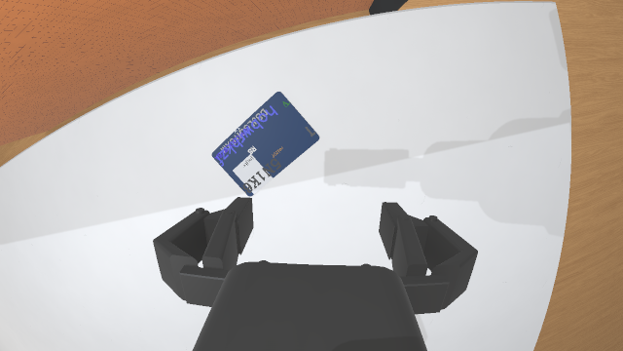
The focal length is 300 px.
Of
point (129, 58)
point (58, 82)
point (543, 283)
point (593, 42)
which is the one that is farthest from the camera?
point (593, 42)

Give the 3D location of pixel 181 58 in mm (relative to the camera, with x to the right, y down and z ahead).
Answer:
(-469, -423, 952)

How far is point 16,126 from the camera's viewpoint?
724mm

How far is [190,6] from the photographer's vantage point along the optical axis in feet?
1.662

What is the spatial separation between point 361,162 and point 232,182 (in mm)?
119

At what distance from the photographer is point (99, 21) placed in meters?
0.390

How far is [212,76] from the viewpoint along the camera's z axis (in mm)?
240

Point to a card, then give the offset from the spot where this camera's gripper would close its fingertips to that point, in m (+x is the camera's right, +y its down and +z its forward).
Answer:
(265,144), offset (-0.043, -0.049, 0.086)

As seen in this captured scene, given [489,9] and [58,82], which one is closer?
[489,9]

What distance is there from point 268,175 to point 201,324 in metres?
0.226

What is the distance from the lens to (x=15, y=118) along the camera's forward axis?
0.635 m

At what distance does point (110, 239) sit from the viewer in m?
0.303

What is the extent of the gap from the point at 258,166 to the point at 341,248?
0.366 feet

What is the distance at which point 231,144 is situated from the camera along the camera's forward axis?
0.844ft

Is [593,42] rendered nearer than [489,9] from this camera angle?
No

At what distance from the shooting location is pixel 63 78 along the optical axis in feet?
1.881

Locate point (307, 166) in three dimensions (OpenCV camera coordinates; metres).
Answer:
(-0.004, -0.008, 0.260)

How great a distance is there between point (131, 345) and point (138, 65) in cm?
82.3
